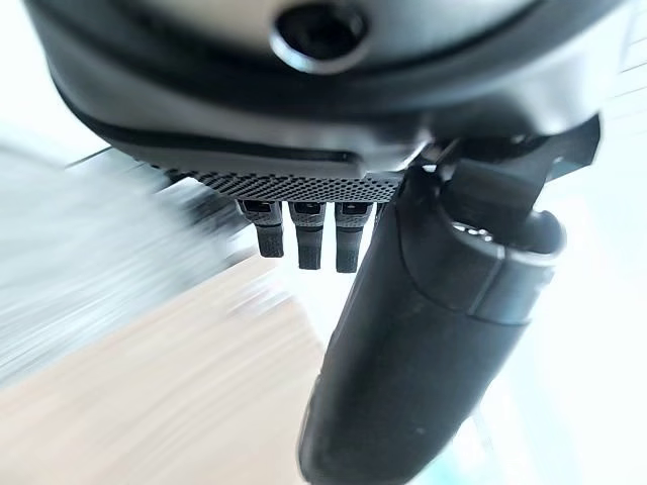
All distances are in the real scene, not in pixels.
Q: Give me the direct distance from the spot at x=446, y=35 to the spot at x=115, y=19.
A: 4.4 centimetres.
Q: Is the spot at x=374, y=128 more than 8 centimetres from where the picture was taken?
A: No.
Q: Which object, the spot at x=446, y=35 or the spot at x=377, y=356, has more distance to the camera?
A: The spot at x=377, y=356.
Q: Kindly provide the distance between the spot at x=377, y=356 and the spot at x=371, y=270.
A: 1.9 centimetres.
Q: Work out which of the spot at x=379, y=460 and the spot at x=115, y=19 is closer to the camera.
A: The spot at x=115, y=19.
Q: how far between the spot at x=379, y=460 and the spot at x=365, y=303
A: 4.9 centimetres.
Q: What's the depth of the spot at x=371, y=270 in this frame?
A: 6.7 centimetres.
